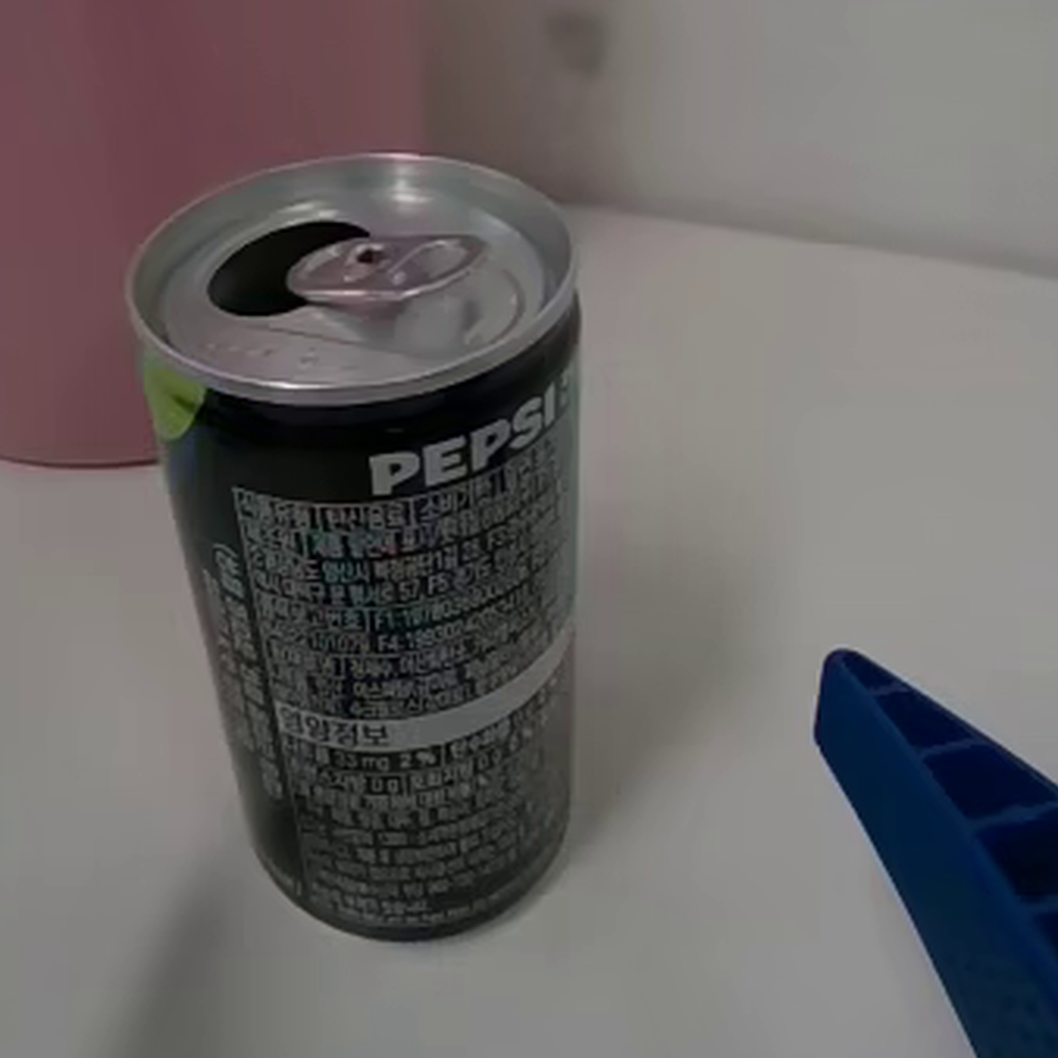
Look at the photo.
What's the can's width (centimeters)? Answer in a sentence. A gripper closing on the can needs an opening of about 4.8 centimeters.
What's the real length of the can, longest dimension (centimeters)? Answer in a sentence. Tip to tip, the can measures about 11.2 centimeters.
